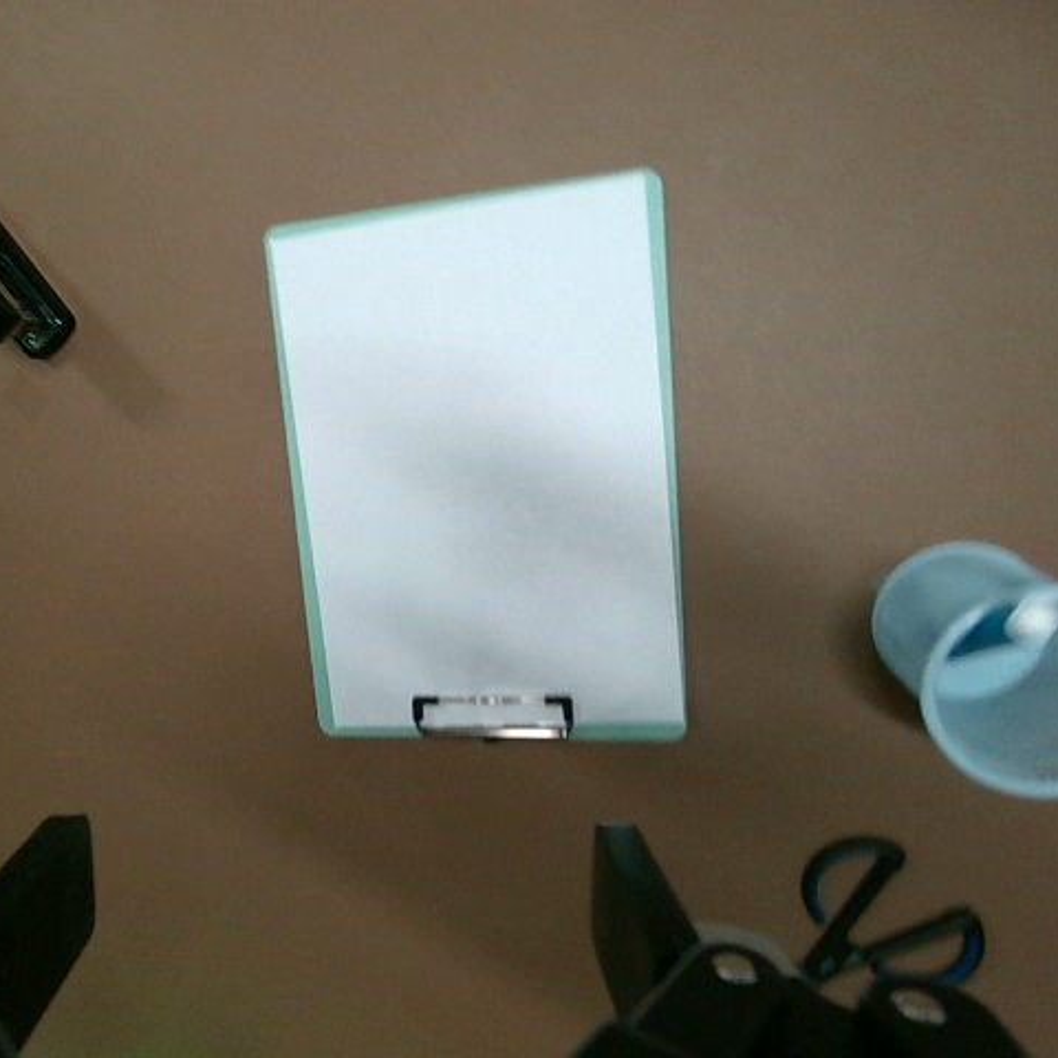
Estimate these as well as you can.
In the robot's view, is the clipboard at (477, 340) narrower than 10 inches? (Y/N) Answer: Y
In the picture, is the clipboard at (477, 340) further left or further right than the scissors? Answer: left
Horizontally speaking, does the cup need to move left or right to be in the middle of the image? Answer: left
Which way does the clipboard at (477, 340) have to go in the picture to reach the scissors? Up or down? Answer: down
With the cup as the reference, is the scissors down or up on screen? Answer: down
